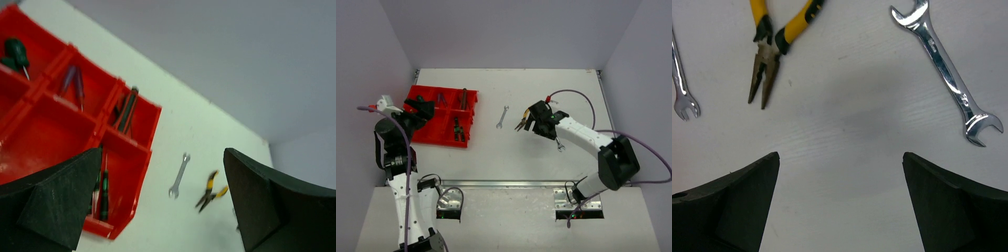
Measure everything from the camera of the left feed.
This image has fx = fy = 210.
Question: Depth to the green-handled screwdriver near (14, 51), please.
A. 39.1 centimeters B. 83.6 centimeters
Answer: A

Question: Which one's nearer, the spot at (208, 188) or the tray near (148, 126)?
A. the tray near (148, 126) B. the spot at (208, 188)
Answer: A

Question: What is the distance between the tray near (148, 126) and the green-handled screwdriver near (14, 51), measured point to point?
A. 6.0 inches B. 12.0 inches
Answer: B

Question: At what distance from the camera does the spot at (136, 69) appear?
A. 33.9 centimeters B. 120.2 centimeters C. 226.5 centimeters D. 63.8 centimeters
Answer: D

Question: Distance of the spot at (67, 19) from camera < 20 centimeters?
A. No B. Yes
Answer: A

